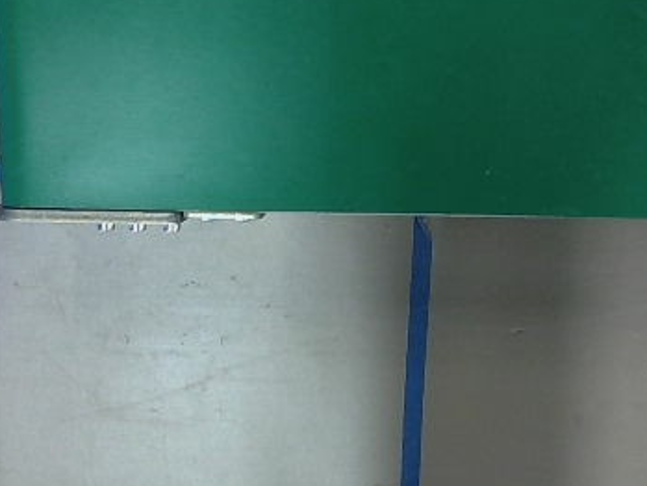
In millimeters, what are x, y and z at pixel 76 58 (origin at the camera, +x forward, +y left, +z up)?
(362, 103, 77)

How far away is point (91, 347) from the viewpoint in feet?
1.490

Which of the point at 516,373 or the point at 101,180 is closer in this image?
the point at 101,180

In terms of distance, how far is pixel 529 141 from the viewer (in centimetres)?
36.0

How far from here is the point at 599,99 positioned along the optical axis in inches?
14.05

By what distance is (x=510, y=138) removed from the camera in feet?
1.182

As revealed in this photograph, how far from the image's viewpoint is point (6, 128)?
0.368 m

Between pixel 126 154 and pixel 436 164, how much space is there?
0.431ft

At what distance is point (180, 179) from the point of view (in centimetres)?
36.8

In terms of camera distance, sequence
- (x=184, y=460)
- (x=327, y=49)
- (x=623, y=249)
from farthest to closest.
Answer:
(x=184, y=460) > (x=623, y=249) > (x=327, y=49)

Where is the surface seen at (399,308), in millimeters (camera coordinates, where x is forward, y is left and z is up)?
(444, -39, -34)

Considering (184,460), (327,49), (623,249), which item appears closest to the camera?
(327,49)

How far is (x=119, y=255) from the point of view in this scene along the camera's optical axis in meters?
0.445

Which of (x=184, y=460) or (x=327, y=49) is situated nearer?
(x=327, y=49)

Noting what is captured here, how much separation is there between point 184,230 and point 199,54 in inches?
4.36

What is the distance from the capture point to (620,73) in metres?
0.355

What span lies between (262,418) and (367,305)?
0.083 meters

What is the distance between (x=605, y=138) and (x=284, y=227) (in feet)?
0.539

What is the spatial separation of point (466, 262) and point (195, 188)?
0.150 metres

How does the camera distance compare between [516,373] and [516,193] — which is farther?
[516,373]

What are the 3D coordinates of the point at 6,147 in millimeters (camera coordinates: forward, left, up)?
(370, 134, 41)

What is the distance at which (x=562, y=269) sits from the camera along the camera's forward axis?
17.22 inches

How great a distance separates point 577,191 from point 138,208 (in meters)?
0.188
